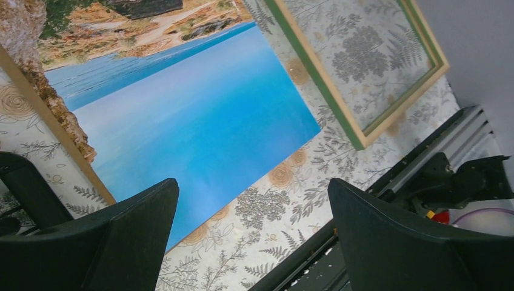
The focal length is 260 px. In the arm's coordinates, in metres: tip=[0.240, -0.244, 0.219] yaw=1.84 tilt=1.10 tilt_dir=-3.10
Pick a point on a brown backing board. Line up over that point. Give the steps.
Brown backing board: pixel (42, 103)
Going straight down, the gripper lands at: (192, 188)
Gap right in the image: about -0.167 m
Gap up in the image: about 0.091 m
Image right, in the arm's axes = (cos(yaw), sin(yaw)) = (cos(1.84), sin(1.84)) = (-0.266, 0.964)
Image up, in the arm's axes = (-sin(yaw), cos(yaw)) = (-0.964, -0.266)
Move = gap right * image right + gap up * image up = -0.167 * (-0.266, 0.964) + 0.091 * (-0.964, -0.266) = (-0.043, -0.185) m
New position = tip + move = (0.240, -0.244) + (-0.043, -0.185) = (0.197, -0.429) m
Distance to move = sqrt((-0.043)^2 + (-0.185)^2) = 0.190 m
Lined up to begin with (within 0.02 m)? 0.190 >= 0.02, so no
